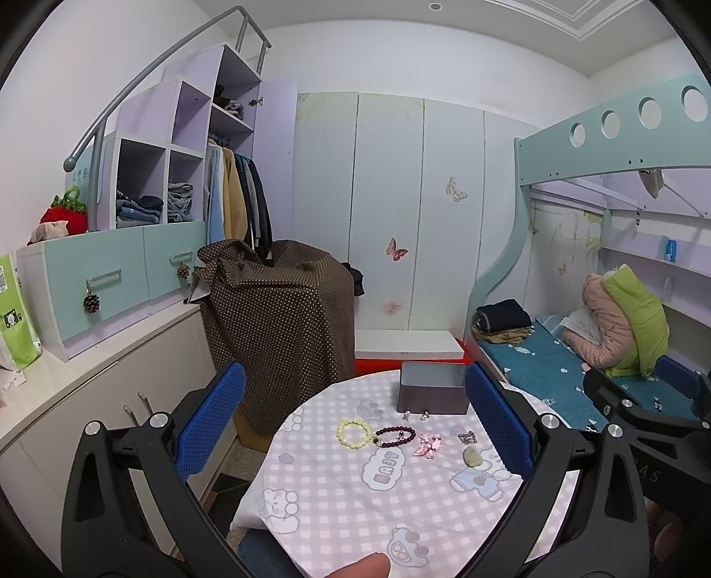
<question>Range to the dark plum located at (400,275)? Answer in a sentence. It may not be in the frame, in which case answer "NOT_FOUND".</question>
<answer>NOT_FOUND</answer>
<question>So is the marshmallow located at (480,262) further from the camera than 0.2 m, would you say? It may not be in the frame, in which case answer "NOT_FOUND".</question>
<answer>NOT_FOUND</answer>
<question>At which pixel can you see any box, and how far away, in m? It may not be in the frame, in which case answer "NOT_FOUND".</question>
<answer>(432,393), 0.461 m</answer>
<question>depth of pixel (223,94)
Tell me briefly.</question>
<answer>About 1.250 m from the camera.</answer>
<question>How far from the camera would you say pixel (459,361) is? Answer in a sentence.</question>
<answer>It's 1.334 m away.</answer>
